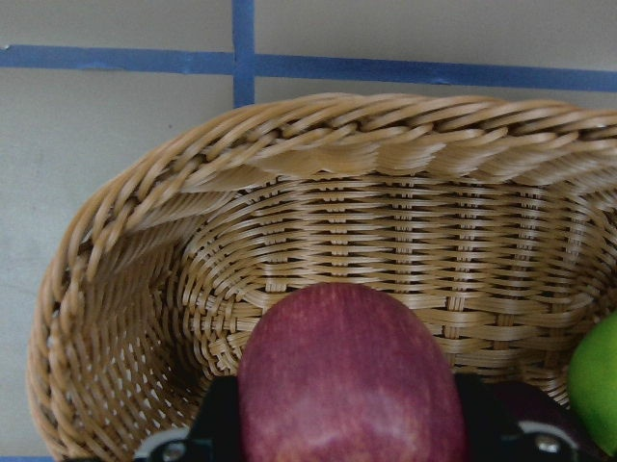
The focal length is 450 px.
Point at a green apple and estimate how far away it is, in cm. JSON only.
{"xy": [592, 372], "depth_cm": 21.8}
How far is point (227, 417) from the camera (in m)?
0.13
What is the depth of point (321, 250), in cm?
23.3
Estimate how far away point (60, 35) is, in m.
0.20
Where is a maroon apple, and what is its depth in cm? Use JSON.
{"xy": [345, 379], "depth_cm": 12.3}
